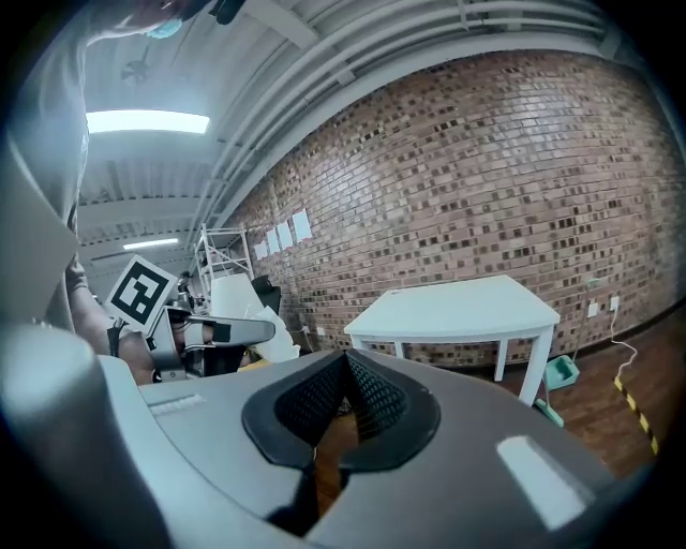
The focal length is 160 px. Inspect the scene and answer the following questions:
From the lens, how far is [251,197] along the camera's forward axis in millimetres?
2050

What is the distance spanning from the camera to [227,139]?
1368mm

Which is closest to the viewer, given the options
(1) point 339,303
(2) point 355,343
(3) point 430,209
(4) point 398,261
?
(2) point 355,343

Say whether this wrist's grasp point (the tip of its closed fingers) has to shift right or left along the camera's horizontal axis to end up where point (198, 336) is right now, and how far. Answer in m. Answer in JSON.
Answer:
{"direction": "left", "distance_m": 0.142}

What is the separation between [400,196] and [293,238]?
1.145 meters

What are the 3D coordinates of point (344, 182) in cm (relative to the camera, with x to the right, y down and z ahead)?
(-0.4, -72.5, 122.4)

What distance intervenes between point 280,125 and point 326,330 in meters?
2.392

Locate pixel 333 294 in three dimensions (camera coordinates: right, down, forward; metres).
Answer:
(-0.104, 0.210, 1.488)

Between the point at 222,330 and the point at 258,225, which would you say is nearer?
the point at 222,330

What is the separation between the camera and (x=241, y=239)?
233.5cm

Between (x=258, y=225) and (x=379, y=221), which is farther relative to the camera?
(x=258, y=225)

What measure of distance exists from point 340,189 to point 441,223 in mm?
824

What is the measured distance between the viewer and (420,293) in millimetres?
912

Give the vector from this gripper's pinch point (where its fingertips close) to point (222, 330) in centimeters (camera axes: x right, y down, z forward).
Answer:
(-12.4, 1.0, 3.7)

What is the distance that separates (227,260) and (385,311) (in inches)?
96.02

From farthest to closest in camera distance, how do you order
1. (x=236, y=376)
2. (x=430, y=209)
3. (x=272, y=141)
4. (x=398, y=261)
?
(x=272, y=141)
(x=398, y=261)
(x=430, y=209)
(x=236, y=376)

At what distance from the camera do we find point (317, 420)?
72 millimetres

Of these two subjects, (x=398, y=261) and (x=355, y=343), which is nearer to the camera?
(x=355, y=343)

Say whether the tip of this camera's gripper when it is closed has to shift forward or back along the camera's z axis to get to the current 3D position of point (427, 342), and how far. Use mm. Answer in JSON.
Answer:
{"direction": "forward", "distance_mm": 419}

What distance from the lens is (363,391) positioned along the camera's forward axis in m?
0.082

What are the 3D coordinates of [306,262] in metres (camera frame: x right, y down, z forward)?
(-0.396, -0.097, 1.612)

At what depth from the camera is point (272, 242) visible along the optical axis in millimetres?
1885

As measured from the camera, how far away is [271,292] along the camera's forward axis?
1.428 meters

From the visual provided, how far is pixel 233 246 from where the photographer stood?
262.8 centimetres

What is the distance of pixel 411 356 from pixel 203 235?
2775 millimetres

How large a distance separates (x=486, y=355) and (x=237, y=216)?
356.0 cm

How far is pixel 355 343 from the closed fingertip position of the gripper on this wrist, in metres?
0.665
